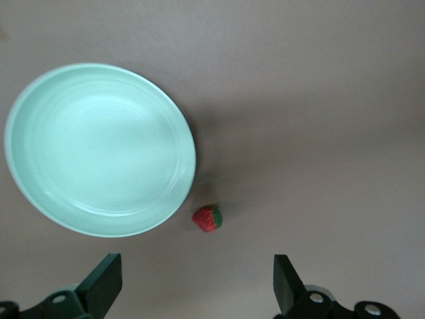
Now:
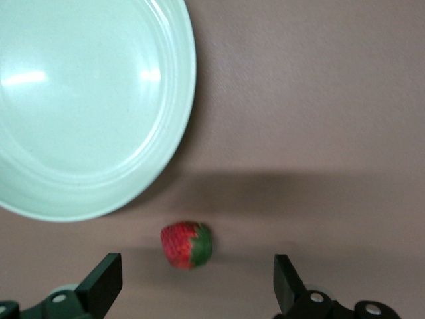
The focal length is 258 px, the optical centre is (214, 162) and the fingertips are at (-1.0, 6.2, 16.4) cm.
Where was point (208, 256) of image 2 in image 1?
[223, 220]
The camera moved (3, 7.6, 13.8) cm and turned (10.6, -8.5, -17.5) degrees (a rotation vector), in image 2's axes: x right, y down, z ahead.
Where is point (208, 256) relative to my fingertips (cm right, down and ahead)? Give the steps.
In image 1: (223, 220)
Lens distortion: small
Corrected for the turn = (223, 220) rotated by (-10.6, 8.5, 17.5) degrees = (236, 279)
Disparity in x = 236 − 208 = 28 px
Pixels from centre = 236 − 214 = 22 px
Depth = (focal length × move right − pixels from centre × move ahead) ÷ disparity = (258 × 3 − 22 × 13.8) ÷ 28 = (774 − 303.6) ÷ 28 = 470.4 ÷ 28 = 16.8 cm
Right of the camera = (x − centre x) × depth ÷ focal length = (208 − 214) × 16.8 ÷ 258 = -0.4 cm
Down from the camera = (y − centre y) × depth ÷ focal length = (256 − 162) × 16.8 ÷ 258 = 6.1 cm
Offset = (right, down, depth) − fingertips = (-0.4, 6.1, 16.8) − (-1.0, 6.2, 16.4) = (0.6, -0.1, 0.4) cm
Between the fingers? yes
